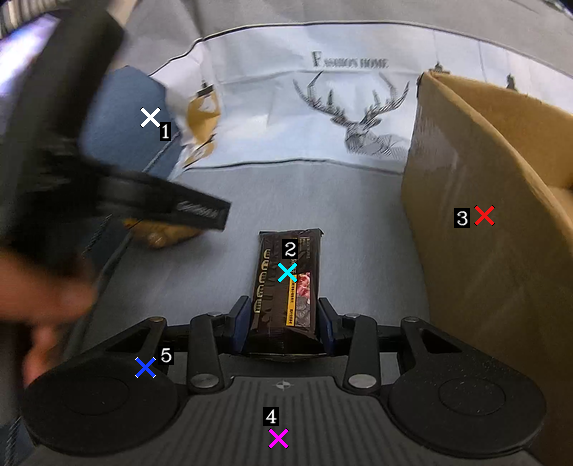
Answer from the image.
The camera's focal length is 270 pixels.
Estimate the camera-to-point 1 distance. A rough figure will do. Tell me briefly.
Roughly 294 mm.
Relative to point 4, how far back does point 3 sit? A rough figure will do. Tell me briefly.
That's about 63 mm.
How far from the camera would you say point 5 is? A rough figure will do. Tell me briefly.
58 mm or so.
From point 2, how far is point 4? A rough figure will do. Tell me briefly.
Roughly 114 mm.
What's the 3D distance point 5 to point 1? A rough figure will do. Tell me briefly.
They're about 338 mm apart.
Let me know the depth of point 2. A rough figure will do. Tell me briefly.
The depth is 152 mm.
